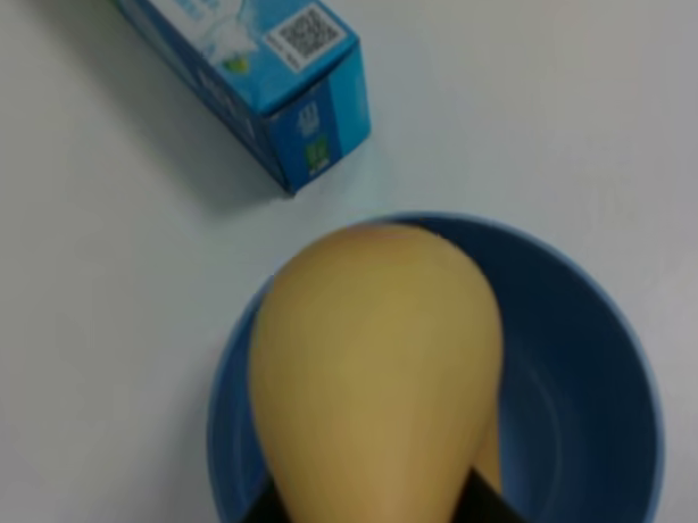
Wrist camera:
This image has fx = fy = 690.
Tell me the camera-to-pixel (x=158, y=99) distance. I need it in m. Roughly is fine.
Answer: Approximately 0.27 m.
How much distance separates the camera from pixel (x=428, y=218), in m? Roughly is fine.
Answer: About 0.19 m from the camera.
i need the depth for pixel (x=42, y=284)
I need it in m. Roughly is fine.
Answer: Roughly 0.25 m.
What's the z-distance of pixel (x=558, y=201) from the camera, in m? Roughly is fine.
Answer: I'd say 0.23 m.
